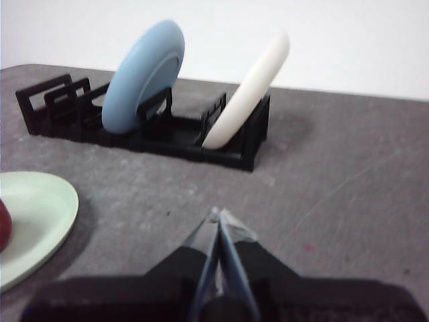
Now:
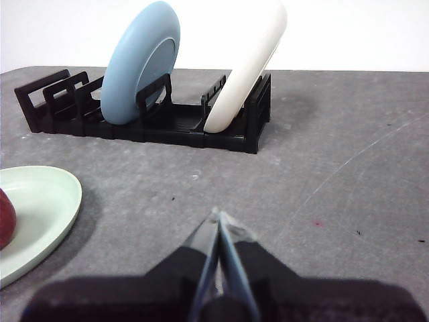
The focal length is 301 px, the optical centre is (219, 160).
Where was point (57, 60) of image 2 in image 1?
[59, 58]
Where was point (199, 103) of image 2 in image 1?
[198, 118]
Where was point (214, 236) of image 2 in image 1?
on the gripper
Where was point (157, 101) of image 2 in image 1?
[157, 112]
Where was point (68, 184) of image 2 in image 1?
[64, 193]
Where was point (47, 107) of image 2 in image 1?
[47, 111]
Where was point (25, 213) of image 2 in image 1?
[20, 220]
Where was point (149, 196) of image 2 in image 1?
[145, 209]
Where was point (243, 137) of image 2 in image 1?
[240, 155]
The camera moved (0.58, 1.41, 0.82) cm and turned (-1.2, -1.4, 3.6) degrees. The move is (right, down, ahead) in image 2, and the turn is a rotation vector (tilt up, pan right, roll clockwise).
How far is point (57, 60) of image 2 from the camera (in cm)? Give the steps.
Same point in image 1: (59, 58)
Lens distortion: small
With the camera's turn undone = (59, 58) rotated by (1.2, 1.4, -3.6) degrees = (61, 62)
Disparity in x = 61 − 57 = 4 px, too small to triangulate
Estimated depth ≈ 90.6 cm
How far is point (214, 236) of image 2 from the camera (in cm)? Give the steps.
Same point in image 1: it moves with the camera, so can't triangulate
Estimated depth ≈ 10.7 cm
